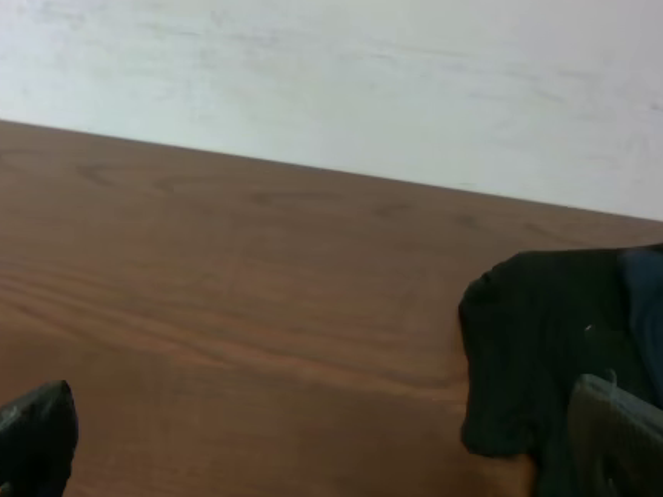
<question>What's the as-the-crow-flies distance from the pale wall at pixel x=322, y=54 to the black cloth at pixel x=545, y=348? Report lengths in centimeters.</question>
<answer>About 38.6 cm.</answer>
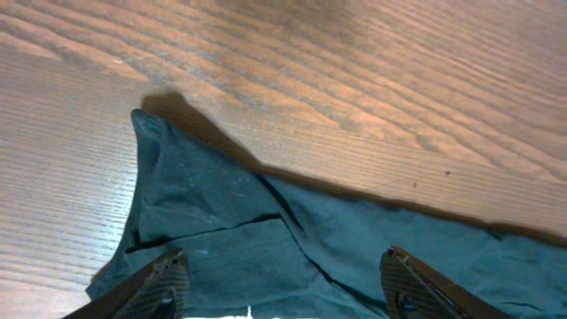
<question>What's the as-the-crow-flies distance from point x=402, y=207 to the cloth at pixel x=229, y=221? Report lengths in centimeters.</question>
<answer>About 17.3 cm.</answer>
